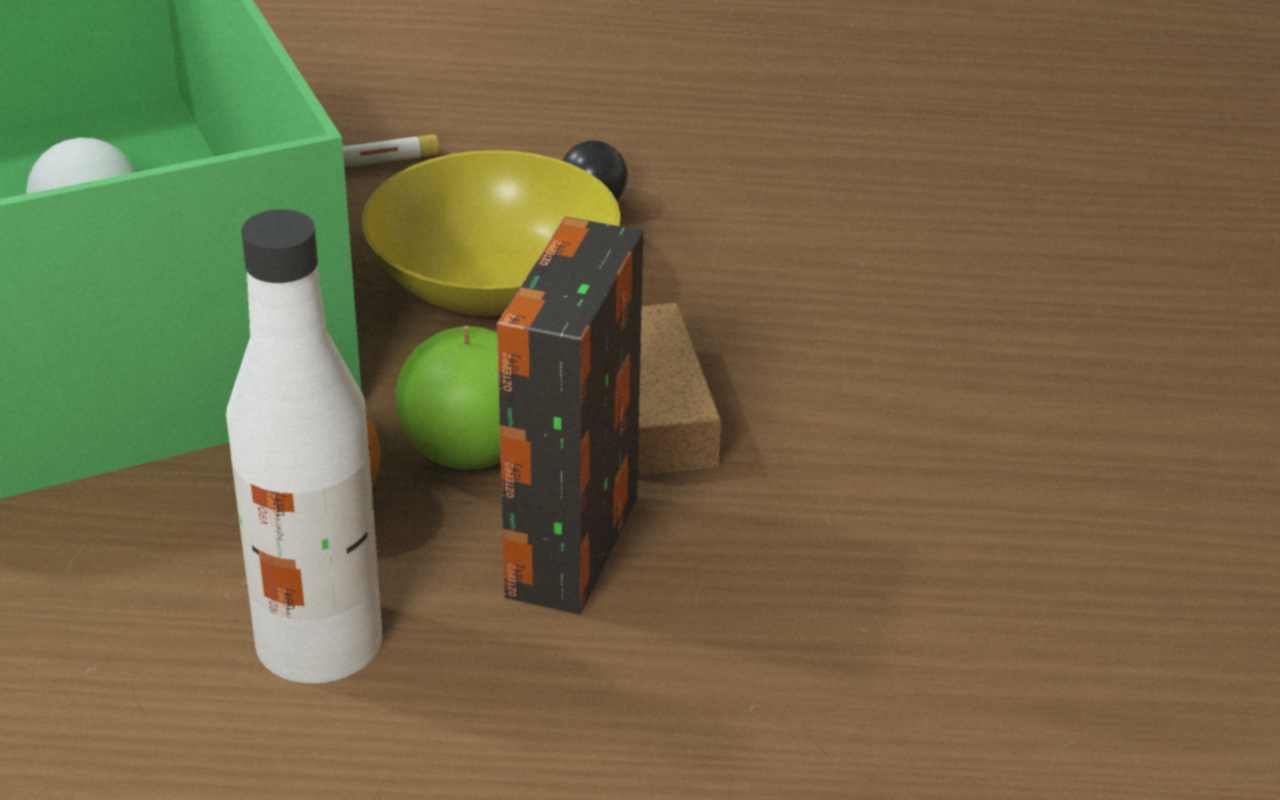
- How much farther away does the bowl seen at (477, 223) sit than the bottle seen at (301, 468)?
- Approx. 376 mm.
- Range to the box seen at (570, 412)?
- Approx. 953 mm.
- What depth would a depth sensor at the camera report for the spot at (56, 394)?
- Approx. 1066 mm.
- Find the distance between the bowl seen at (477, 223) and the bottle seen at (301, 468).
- Approx. 402 mm.
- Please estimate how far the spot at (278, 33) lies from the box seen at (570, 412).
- Approx. 644 mm.
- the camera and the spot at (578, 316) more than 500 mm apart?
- Yep.
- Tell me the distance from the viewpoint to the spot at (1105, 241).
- Approx. 1301 mm.
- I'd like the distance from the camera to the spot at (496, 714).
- Approx. 973 mm.
